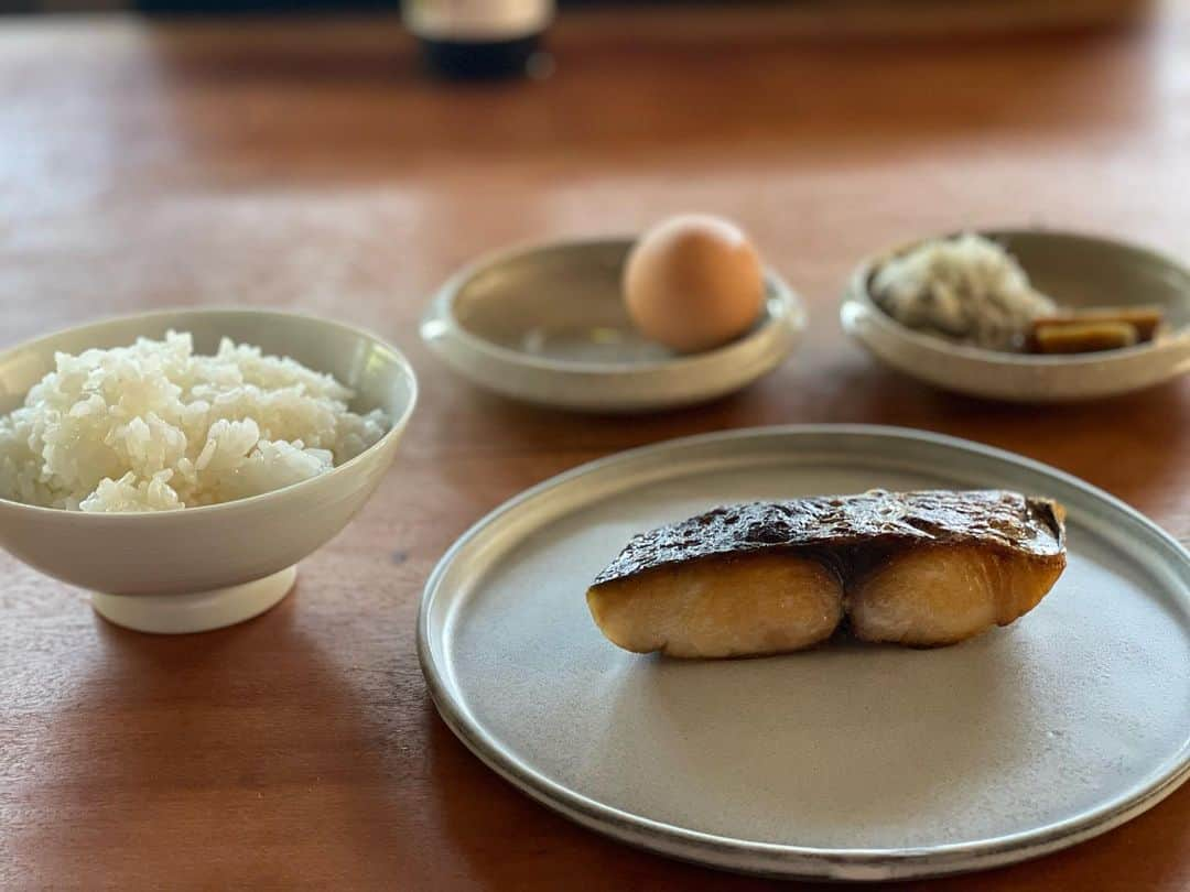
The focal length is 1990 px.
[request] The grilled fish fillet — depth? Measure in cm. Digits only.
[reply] 50.4
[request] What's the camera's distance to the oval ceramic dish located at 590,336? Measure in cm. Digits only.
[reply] 70.1
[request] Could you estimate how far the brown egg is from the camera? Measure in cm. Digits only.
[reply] 65.3
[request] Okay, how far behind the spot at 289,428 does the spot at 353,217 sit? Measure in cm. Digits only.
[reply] 29.2
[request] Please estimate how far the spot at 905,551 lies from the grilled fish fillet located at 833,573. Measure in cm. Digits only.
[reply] 1.9
